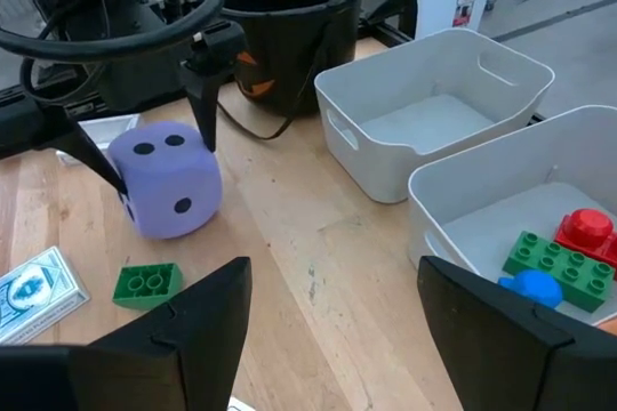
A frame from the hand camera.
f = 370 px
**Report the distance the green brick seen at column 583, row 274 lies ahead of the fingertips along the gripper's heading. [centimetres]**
13.5 cm ahead.

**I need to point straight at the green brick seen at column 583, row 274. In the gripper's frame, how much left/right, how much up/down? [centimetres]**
It's 19.6 cm to the right and 8.3 cm down in the gripper's frame.

